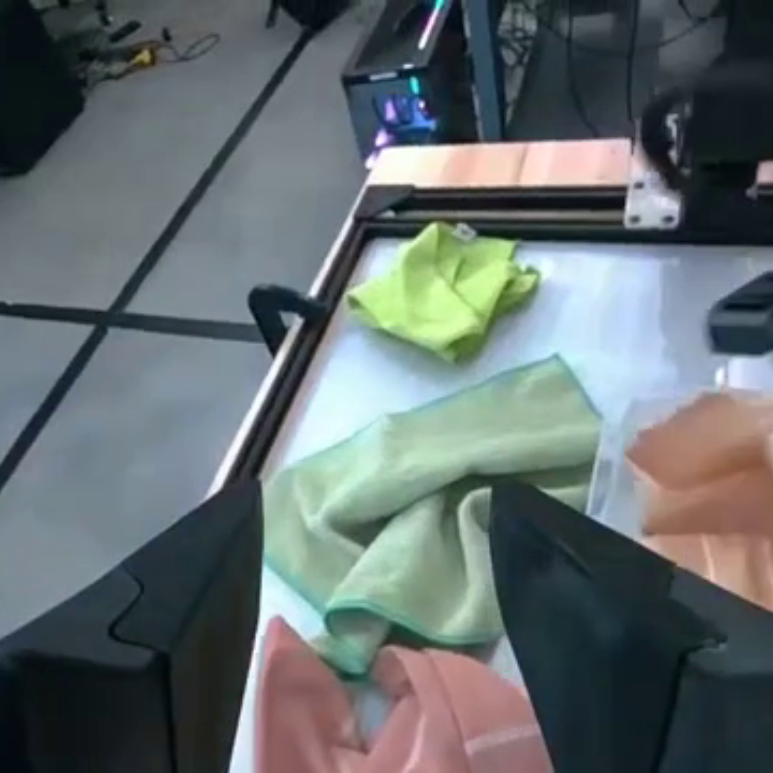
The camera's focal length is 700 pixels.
Q1. Is the pink towel at (460, 728) less than 20 cm away from the gripper tips or not?
(A) No (B) Yes
A1. A

Q2. How big is the gap between the gripper tips and the green towel at (374, 507)?
(A) 16.5 cm (B) 44.2 cm (C) 27.1 cm (D) 10.1 cm
A2. B

